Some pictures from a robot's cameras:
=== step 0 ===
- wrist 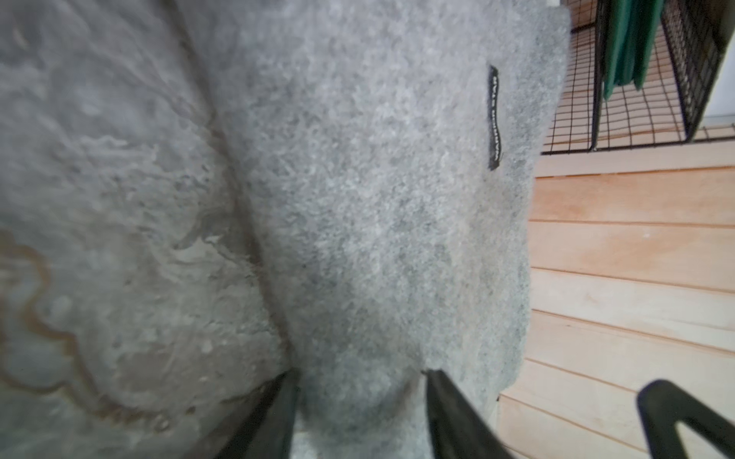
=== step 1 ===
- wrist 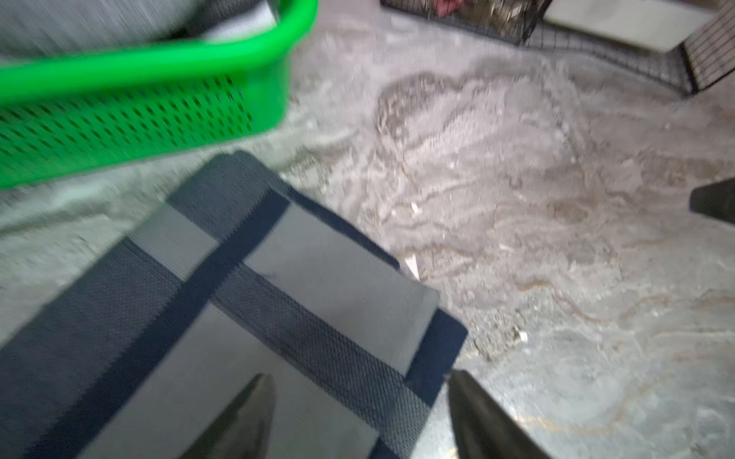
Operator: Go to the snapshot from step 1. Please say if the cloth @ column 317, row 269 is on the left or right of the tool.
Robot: Left.
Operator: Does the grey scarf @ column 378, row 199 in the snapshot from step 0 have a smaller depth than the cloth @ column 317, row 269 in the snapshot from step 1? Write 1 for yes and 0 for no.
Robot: 1
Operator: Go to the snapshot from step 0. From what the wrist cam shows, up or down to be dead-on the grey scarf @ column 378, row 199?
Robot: Up.
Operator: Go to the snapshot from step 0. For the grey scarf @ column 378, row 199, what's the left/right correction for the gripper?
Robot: 0.005 meters right.
